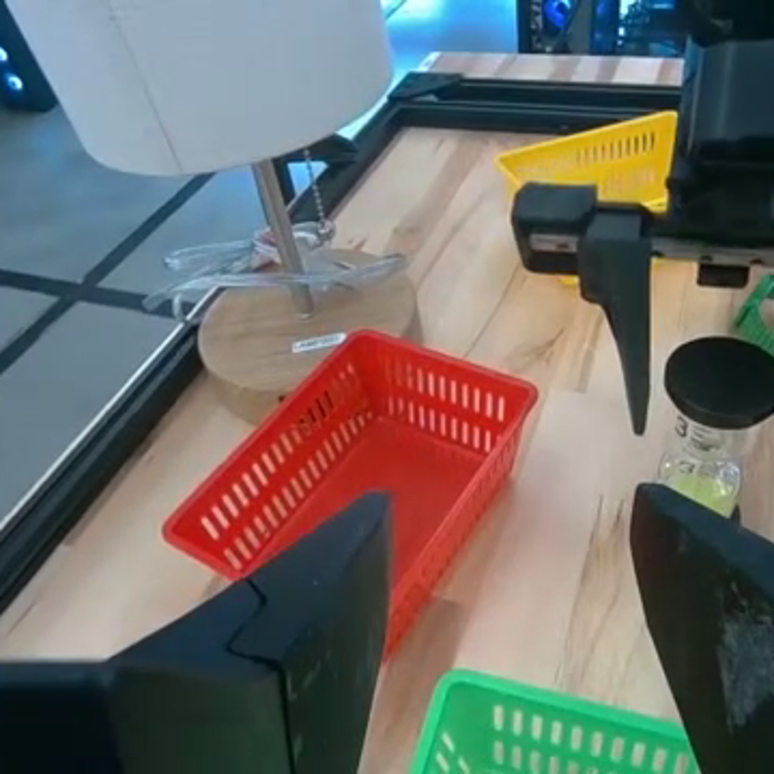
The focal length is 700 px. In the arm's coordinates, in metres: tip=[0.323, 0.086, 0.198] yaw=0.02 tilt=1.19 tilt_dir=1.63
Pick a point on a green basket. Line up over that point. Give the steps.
Green basket: pixel (506, 727)
Spot straight below the gripper: below the picture
Error right in the picture ≈ -0.011 m
Error up in the picture ≈ 0.034 m
Picture right, in the arm's axes = (cos(yaw), sin(yaw)) = (cos(0.02), sin(0.02)) = (1.000, 0.020)
Picture up, in the arm's axes = (-sin(yaw), cos(yaw)) = (-0.020, 1.000)
Move = error right × picture right + error up × picture up = -0.011 × (1.000, 0.020) + 0.034 × (-0.020, 1.000) = (-0.012, 0.034) m
Goal = tip + move = (0.323, 0.086) + (-0.012, 0.034) = (0.311, 0.120) m
Distance to move = √((-0.012)² + 0.034²) = 0.036 m
Lined up before the move (within 0.02 m)? 0.036 ≥ 0.02, so no
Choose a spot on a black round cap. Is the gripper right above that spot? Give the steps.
Black round cap: pixel (725, 379)
Spot straight below the gripper: below the picture
Error right in the picture ≈ 0.085 m
Error up in the picture ≈ 0.138 m
Picture right, in the arm's axes = (cos(yaw), sin(yaw)) = (cos(0.02), sin(0.02)) = (1.000, 0.020)
Picture up, in the arm's axes = (-sin(yaw), cos(yaw)) = (-0.020, 1.000)
Move = error right × picture right + error up × picture up = 0.085 × (1.000, 0.020) + 0.138 × (-0.020, 1.000) = (0.082, 0.140) m
Goal = tip + move = (0.323, 0.086) + (0.082, 0.140) = (0.405, 0.226) m
Distance to move = √(0.082² + 0.140²) = 0.162 m
Lined up (within 0.02 m)? 0.162 ≥ 0.02, so no
